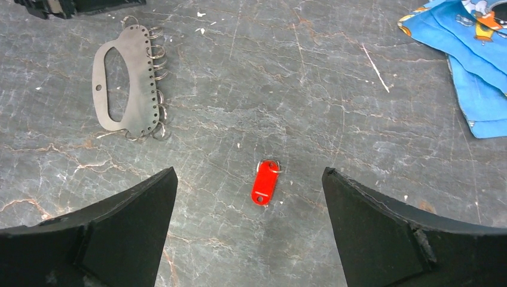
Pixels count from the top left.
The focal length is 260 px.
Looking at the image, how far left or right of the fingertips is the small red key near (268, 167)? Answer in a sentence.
The lateral move that lines the hand up with the small red key near (268, 167) is 2.0 cm right.

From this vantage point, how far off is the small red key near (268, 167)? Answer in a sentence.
The distance between the lens and the small red key near (268, 167) is 28.4 cm.

